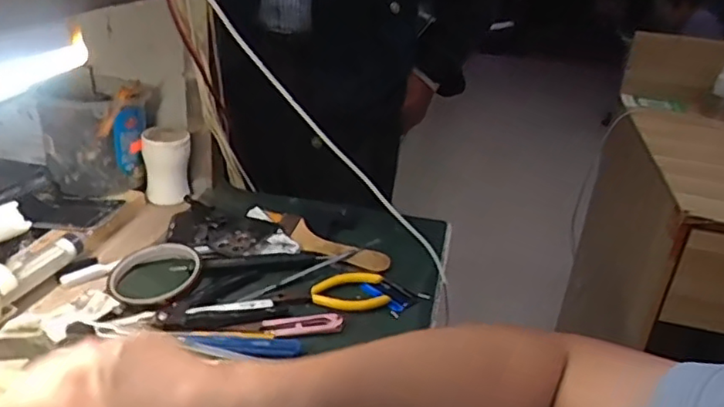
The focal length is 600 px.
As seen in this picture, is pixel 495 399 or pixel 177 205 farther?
pixel 177 205

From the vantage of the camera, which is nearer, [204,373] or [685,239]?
[204,373]

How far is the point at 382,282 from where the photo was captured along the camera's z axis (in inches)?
23.40

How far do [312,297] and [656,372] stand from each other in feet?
0.981

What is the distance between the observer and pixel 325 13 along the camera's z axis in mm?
884

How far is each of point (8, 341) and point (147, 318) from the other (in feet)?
0.365

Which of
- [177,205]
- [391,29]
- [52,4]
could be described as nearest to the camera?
[52,4]

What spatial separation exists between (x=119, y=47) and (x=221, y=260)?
319 mm

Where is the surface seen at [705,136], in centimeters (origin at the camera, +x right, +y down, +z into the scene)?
(60.1, -11.7, 105.8)

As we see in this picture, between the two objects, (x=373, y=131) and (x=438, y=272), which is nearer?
(x=438, y=272)

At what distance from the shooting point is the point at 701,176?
2.940ft

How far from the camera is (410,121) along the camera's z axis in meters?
1.071

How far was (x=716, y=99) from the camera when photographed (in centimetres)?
113.3

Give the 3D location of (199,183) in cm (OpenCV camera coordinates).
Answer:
(-20.4, -2.5, 75.7)

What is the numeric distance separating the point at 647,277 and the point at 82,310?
29.38 inches

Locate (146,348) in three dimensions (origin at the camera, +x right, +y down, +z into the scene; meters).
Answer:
(-0.114, 0.076, 0.318)

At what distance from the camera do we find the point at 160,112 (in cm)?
75.1

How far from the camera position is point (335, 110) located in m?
1.036

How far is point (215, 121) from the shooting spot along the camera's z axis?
0.663 m

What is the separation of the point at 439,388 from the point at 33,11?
0.365 meters

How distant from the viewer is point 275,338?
0.508m

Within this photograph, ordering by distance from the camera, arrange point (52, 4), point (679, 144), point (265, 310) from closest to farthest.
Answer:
point (52, 4), point (265, 310), point (679, 144)
